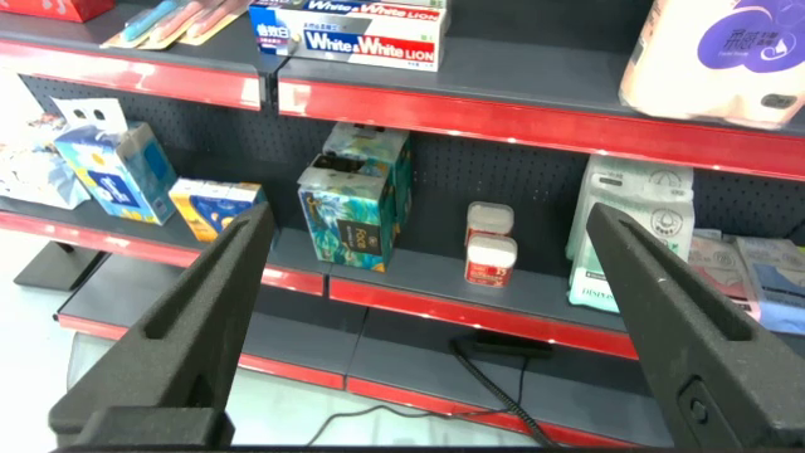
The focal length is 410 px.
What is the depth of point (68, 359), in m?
1.071
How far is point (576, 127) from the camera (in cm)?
41.6
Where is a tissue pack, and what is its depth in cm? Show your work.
Location: (345, 188)
Opposite edges: (304, 209), (393, 216)
Size in pixels = sqrt((393 - 304)**2 + (216 - 209)**2) = 89 px
True size ~ 14.5 cm
Distance from the camera = focal length * true size / size in pixels = 410 * 14.5 / 89 = 66.8 cm
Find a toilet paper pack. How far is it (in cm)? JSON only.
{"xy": [772, 256], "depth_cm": 73.0}
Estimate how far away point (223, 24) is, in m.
0.528
